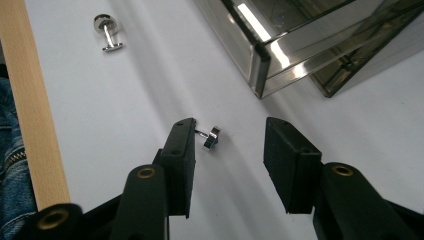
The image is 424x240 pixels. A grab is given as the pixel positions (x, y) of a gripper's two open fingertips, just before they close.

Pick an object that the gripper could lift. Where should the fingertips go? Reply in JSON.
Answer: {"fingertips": [[76, 39], [141, 21]]}

